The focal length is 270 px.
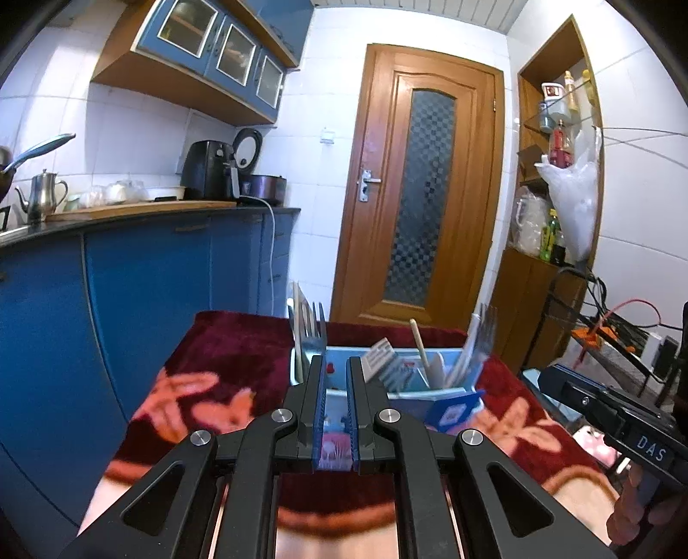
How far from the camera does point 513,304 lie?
1011 mm

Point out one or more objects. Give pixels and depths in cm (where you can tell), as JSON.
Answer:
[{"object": "counter", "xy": [142, 213], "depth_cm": 46.6}, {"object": "light blue utensil box", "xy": [430, 395], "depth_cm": 18.8}, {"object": "dark red flowered cloth", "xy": [224, 344], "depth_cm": 39.3}, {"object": "wooden door", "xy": [422, 194], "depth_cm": 132.3}, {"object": "wooden spatula", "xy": [423, 353]}, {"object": "kettle", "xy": [43, 196]}]

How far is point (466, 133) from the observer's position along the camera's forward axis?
3.809 ft

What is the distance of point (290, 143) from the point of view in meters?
1.375

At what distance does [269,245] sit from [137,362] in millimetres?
858

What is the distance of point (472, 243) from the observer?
52.85 inches

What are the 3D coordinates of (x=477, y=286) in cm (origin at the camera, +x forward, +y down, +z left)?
(139.8, -4.6, -81.0)

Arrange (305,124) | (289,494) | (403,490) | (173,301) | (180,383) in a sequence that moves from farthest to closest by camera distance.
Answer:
(305,124)
(173,301)
(180,383)
(289,494)
(403,490)

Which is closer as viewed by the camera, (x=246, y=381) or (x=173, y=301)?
(x=246, y=381)

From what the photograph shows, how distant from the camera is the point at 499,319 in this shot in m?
1.140

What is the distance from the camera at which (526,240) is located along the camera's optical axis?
1019 mm

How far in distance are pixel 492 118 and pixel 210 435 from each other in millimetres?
1743

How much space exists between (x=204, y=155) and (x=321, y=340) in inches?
42.29

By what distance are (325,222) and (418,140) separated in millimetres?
716

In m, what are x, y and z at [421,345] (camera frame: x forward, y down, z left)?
(0.223, 0.045, -0.073)

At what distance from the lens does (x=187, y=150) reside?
3.497ft

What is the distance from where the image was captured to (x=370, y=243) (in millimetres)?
1445

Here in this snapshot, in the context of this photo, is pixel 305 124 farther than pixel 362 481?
Yes
